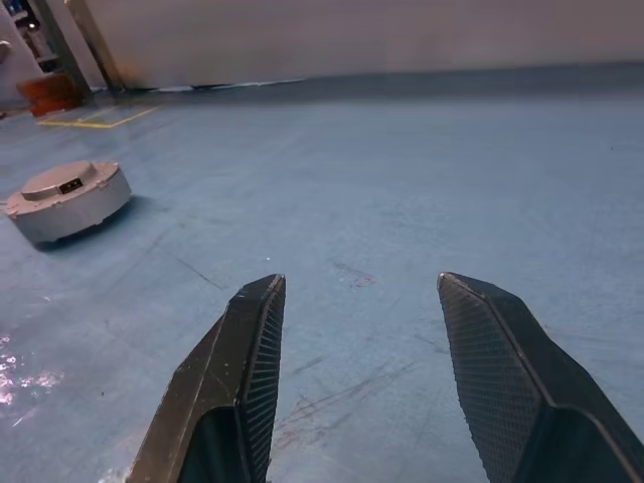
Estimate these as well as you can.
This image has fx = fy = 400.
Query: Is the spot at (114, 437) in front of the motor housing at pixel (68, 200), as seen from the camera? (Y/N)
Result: Y
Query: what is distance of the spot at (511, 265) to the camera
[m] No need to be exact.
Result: It's about 0.19 m away.
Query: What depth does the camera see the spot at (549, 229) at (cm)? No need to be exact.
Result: It's 20 cm away.
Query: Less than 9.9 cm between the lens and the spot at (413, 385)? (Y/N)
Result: N
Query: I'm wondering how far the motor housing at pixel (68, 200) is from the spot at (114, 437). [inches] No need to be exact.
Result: My estimate is 8 in.
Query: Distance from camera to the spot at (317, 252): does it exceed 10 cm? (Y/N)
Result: Y
